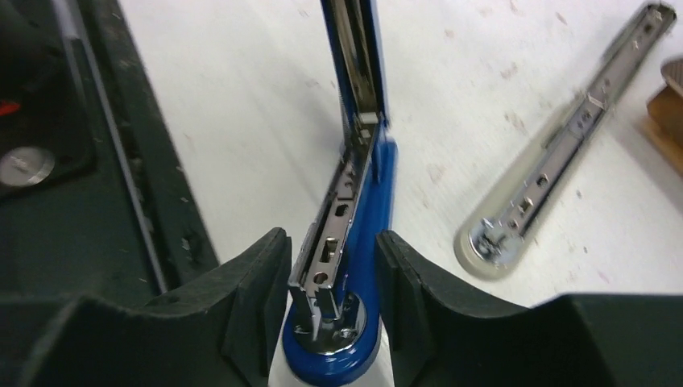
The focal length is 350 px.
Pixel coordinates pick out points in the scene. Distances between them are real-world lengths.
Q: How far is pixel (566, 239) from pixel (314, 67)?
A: Approximately 21.4 centimeters
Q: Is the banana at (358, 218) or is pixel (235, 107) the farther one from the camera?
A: No banana in view
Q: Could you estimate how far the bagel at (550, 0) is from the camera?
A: Not in view
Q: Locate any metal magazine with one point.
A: (338, 210)
